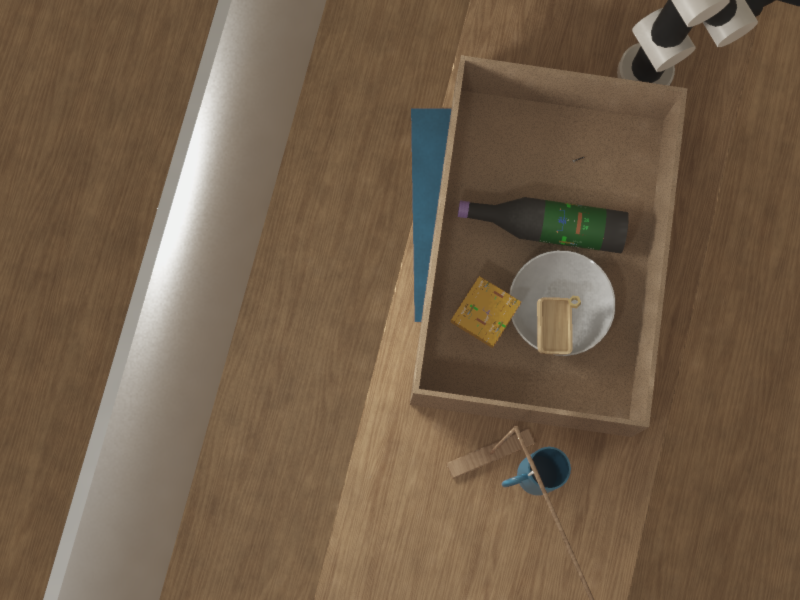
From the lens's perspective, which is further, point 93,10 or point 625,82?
point 93,10

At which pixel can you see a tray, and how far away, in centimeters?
(554, 326), 279.5 centimeters

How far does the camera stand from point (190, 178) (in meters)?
2.55

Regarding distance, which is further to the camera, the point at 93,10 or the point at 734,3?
the point at 93,10

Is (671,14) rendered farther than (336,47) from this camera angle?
No

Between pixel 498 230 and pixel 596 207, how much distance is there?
182 millimetres

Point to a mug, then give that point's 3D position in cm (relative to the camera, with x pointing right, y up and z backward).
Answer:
(547, 468), at (23.8, -27.2, -256.2)

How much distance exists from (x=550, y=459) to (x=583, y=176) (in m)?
0.61

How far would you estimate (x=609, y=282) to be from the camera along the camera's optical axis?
2.82 m

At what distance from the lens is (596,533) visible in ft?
9.19

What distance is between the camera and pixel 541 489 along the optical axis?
236.5 centimetres

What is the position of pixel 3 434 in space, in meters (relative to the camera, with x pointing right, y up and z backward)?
(-0.907, -0.308, -3.634)

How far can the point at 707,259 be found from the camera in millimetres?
3759

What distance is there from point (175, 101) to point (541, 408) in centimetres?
151.4

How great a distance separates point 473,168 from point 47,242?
1.26 m

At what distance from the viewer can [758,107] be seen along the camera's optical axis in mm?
3832

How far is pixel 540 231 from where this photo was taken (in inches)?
111.29

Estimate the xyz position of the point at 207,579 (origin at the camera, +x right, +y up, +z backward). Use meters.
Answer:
(-0.435, -0.632, -3.589)

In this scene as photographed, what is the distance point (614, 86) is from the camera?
279.6 centimetres
